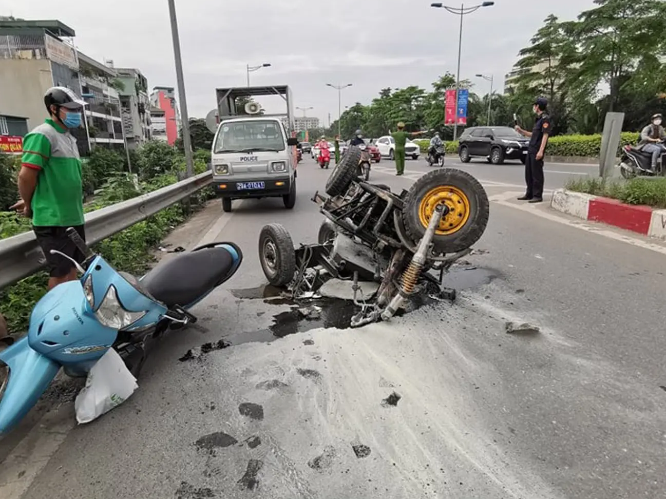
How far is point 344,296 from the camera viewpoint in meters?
3.98

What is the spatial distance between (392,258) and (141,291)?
2011 mm

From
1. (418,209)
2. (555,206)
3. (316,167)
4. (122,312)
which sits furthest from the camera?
(316,167)

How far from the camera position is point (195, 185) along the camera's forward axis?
1009 cm

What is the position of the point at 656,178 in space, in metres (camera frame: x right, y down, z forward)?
(5.03, -1.10, 7.14)

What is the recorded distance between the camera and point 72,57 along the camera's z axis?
156 feet

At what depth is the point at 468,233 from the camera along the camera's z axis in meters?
3.52

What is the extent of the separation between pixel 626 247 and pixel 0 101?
173ft

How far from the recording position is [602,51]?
26.7 metres

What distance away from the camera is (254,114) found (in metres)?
15.7

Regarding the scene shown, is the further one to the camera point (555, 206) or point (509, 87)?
point (509, 87)

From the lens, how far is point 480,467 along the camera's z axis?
2045 mm

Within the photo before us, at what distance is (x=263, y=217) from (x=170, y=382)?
6.35 metres

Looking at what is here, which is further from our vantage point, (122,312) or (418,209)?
(418,209)

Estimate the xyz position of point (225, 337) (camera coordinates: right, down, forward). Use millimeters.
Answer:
(-825, 672, 3445)

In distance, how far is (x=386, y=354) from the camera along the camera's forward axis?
9.99 ft

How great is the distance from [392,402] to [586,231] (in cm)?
521

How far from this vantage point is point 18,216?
5.04 m

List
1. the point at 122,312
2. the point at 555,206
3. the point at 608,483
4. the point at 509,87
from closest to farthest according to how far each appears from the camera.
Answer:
1. the point at 608,483
2. the point at 122,312
3. the point at 555,206
4. the point at 509,87

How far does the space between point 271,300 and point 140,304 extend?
1.79m

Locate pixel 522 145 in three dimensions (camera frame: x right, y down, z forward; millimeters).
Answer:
(8337, -4573, 19973)

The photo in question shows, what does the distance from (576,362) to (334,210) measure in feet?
7.43

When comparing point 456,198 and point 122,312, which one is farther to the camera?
point 456,198
